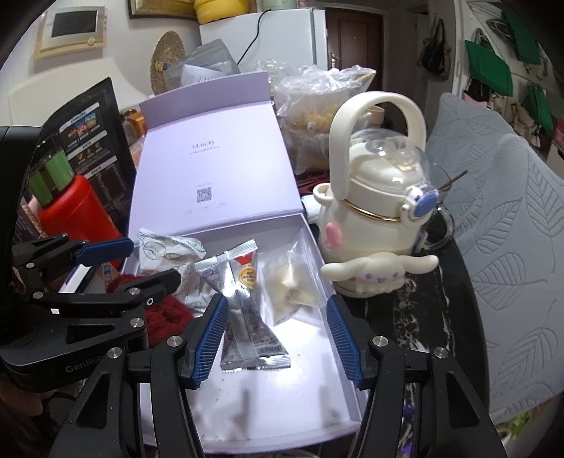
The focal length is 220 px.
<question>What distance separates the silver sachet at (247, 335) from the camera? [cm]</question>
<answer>17.3 cm</answer>
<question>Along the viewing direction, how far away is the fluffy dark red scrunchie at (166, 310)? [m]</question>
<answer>0.176 m</answer>
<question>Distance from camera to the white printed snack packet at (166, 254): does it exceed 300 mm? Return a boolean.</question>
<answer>False</answer>
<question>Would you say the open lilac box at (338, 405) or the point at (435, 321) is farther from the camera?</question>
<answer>The point at (435, 321)</answer>
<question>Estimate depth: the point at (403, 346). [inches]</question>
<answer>7.1 in</answer>
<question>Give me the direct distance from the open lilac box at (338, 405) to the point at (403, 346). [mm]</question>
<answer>92 mm</answer>
